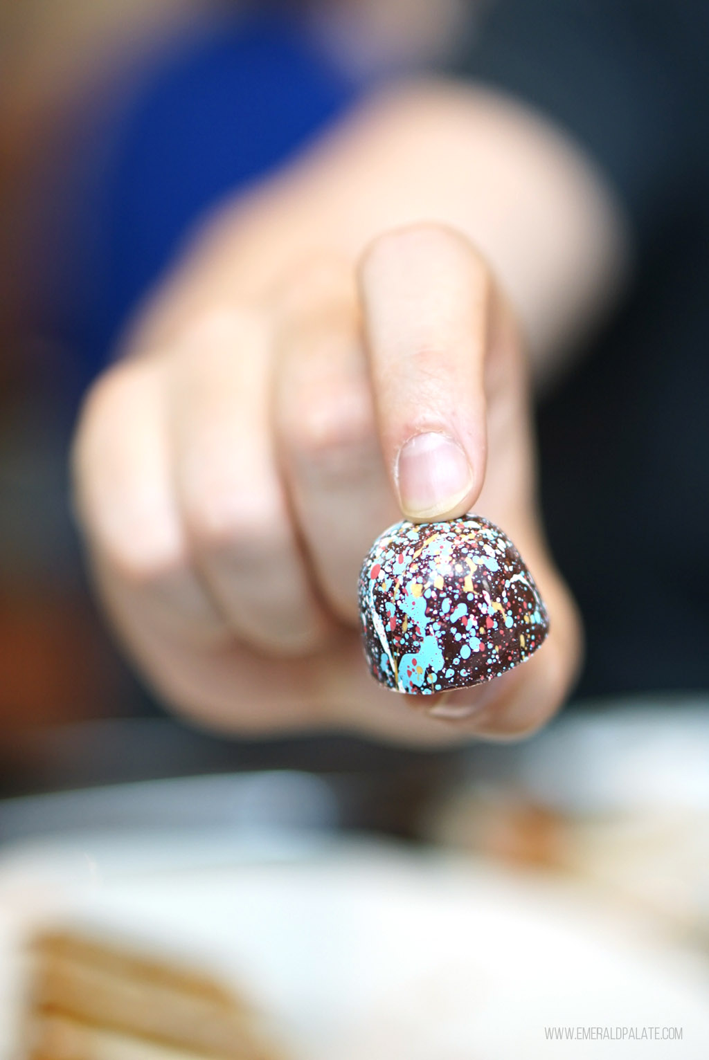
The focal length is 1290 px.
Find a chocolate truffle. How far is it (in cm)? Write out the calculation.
Pixel: (448, 607)
Edge pixels: (361, 615), (539, 596)
Size in the image = √((539 − 361)² + (615 − 596)²) = 179 px
Physical size ≈ 2.7 cm
Distance = focal length × physical size / size in the image = 1290 × 2.7 / 179 = 19.5 cm
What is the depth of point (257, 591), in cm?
22.7
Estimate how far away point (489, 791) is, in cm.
28.9
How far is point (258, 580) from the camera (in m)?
0.225
